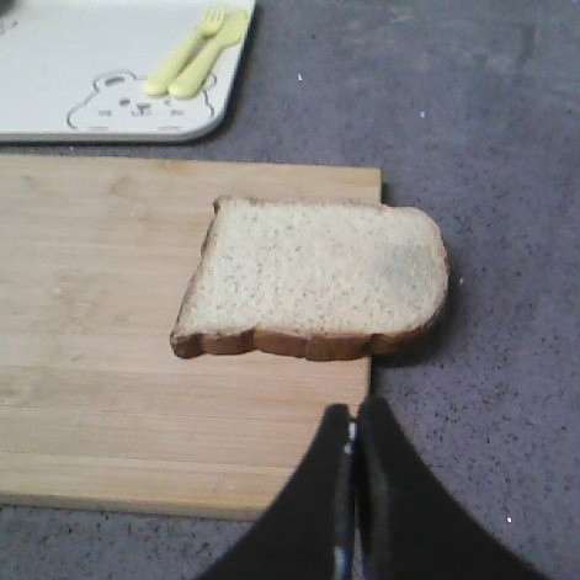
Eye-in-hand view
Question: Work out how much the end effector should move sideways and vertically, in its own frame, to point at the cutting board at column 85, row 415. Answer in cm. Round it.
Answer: To line the gripper up with the cutting board at column 85, row 415 in its own frame, it should move 13 cm left and 9 cm down.

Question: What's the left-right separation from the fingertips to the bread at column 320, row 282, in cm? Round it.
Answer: Laterally, the bread at column 320, row 282 lies away from the gripper tips by 2 cm left.

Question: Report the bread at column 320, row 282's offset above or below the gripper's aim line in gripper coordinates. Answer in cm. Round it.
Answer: The up/down move of the end effector in its own frame that lines it up with the bread at column 320, row 282 is 4 cm down.

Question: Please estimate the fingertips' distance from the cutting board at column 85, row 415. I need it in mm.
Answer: The separation between the fingertips and the cutting board at column 85, row 415 measures 219 mm.

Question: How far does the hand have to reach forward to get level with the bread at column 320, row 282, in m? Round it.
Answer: Only counting the approach direction, the bread at column 320, row 282 is forward of the fingertip plane by 0.20 m.

